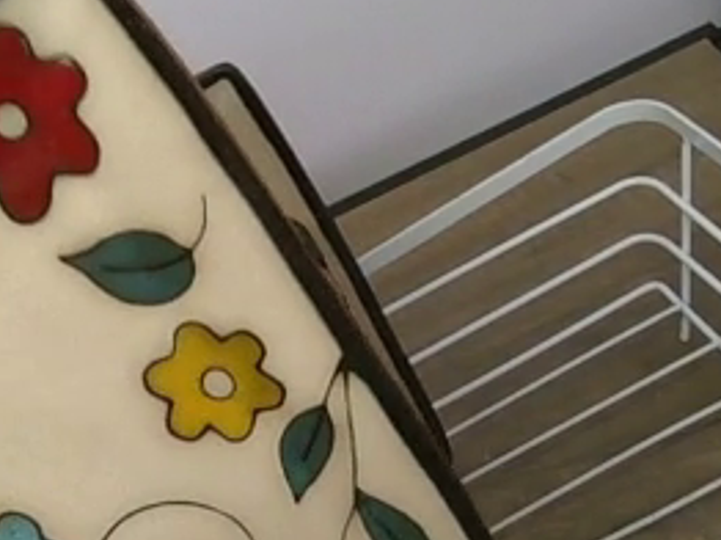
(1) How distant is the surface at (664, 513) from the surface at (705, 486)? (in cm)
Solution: My estimate is 2.1 cm.
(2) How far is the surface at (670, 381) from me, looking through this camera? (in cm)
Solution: Roughly 51.9 cm.
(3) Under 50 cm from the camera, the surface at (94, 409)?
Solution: Yep
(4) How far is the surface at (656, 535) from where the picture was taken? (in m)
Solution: About 0.463 m.
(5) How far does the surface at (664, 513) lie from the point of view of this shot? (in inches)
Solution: 18.4 in or so.
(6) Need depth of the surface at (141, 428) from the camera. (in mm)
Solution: Depth: 275 mm.
